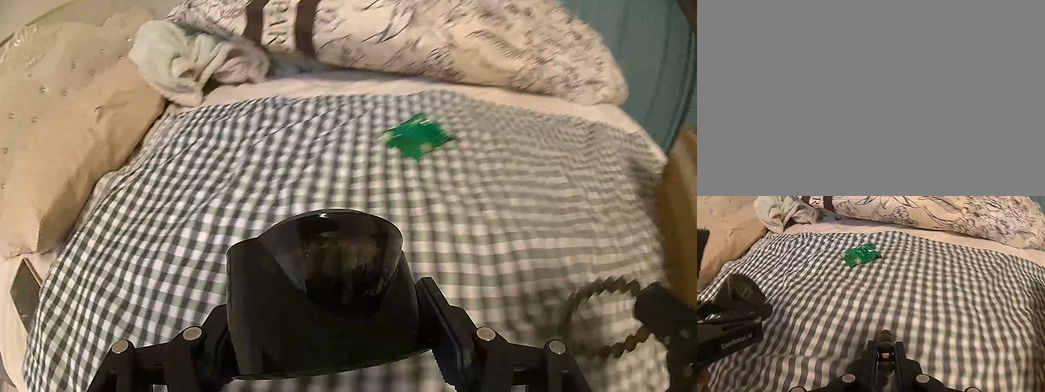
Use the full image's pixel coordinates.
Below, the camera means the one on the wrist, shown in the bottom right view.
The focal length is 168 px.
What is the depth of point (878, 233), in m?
0.417
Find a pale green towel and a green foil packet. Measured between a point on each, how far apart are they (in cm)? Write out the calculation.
Pale green towel: at (776, 210), depth ≈ 48.7 cm
Green foil packet: at (861, 258), depth ≈ 34.2 cm
Gap across the image ≈ 46.7 cm
Depth gap = 48.7 - 34.2 = 14.5 cm
Distance = √(gap across the image² + depth gap²) = √(46.7² + 14.5²) = 48.9 cm
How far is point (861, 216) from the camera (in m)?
0.469
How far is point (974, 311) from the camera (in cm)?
24.3
